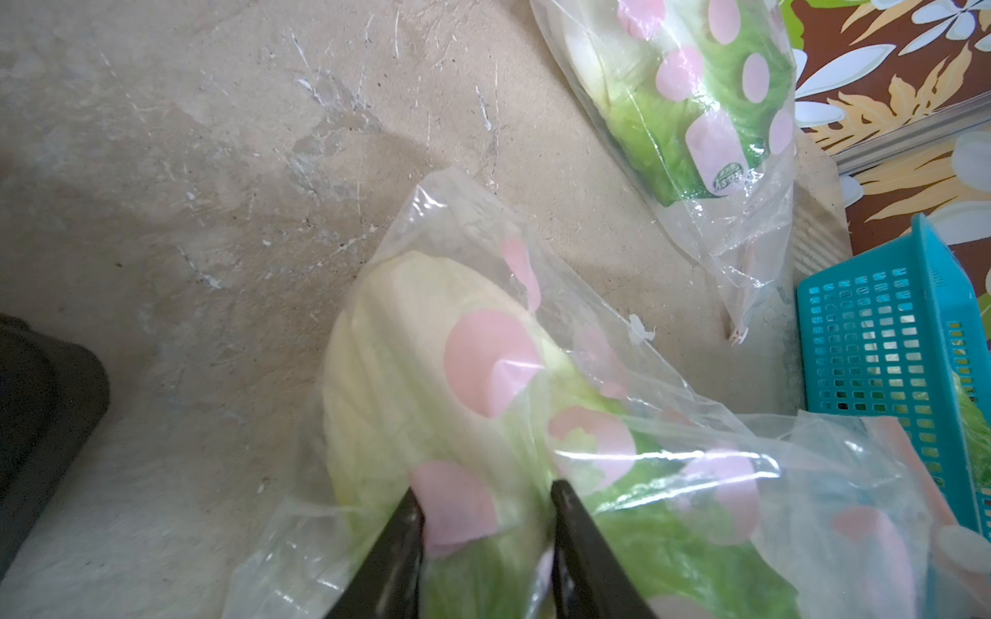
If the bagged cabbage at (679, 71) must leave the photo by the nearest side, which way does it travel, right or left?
right
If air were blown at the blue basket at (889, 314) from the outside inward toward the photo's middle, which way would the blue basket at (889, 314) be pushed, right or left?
left
